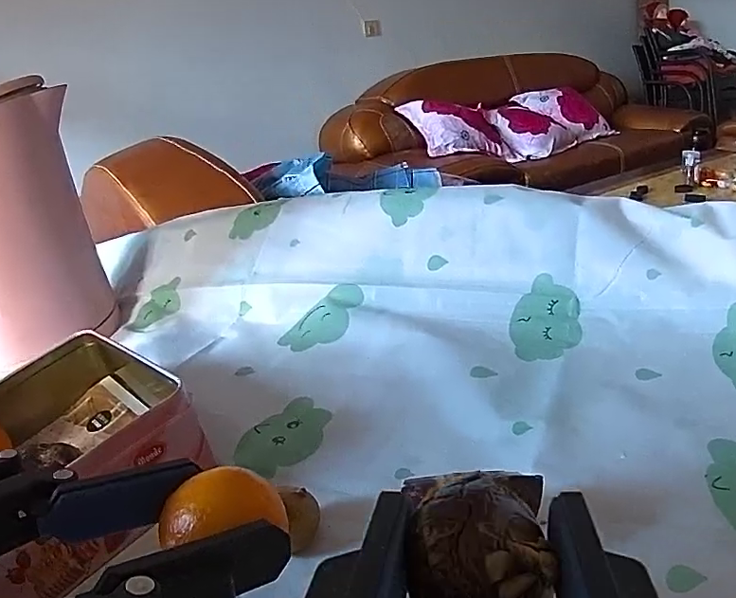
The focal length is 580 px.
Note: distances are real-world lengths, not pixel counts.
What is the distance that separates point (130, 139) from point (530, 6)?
251.2 cm

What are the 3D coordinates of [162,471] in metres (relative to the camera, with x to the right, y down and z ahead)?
(-0.066, 0.052, 0.170)

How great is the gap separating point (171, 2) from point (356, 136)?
1092 mm

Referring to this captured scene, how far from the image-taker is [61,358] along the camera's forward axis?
1.118ft

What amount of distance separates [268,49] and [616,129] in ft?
6.439

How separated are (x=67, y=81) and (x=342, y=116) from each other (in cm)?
130.3

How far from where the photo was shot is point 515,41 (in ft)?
10.781

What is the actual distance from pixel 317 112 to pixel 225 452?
271.6cm

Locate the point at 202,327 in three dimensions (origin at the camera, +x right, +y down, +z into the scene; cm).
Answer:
(-12.7, 1.9, 43.2)

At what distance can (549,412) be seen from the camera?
0.256m

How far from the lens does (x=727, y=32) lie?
10.828 ft

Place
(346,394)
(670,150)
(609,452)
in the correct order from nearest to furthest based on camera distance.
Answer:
(609,452) < (346,394) < (670,150)

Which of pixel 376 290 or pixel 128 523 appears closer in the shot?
pixel 128 523

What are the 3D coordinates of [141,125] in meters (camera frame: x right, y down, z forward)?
(-1.027, -0.775, 2.382)

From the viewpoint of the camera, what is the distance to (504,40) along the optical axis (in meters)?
3.247

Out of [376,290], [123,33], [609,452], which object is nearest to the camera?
[609,452]

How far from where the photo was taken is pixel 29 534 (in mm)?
143

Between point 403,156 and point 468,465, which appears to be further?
point 403,156

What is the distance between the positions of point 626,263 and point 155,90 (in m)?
2.507

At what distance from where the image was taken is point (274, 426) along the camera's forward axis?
294 millimetres

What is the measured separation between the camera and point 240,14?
8.092 ft

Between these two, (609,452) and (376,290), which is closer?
(609,452)

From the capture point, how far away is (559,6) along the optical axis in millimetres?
3386
